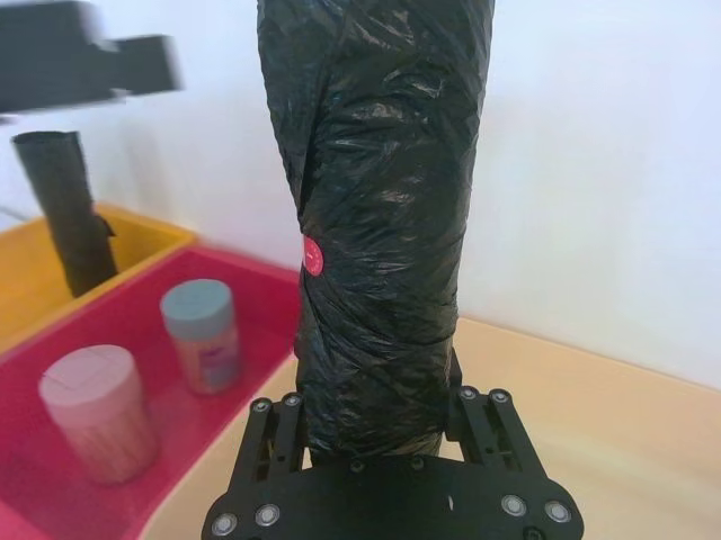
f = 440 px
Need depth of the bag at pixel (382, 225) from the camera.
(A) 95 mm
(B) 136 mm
A
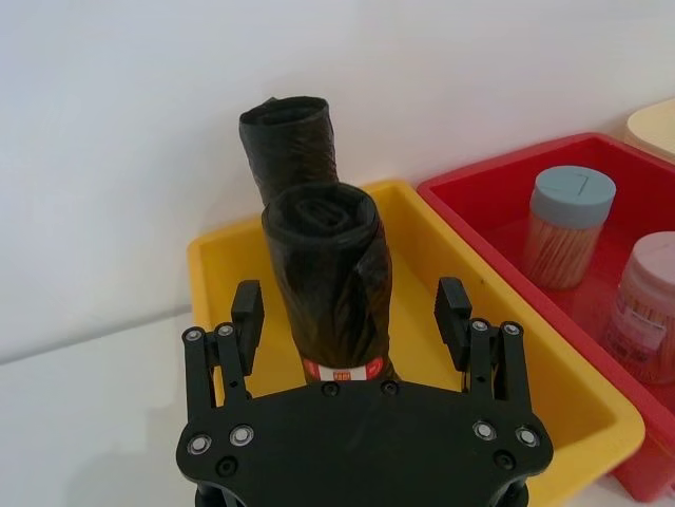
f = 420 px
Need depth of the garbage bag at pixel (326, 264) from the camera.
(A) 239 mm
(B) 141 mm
B
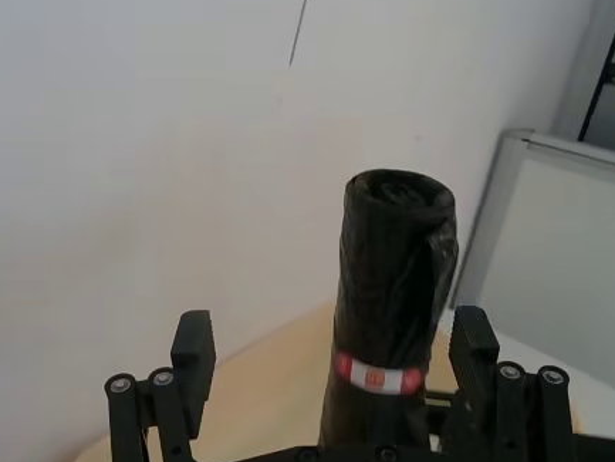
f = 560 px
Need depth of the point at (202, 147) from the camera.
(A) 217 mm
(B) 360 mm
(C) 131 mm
B
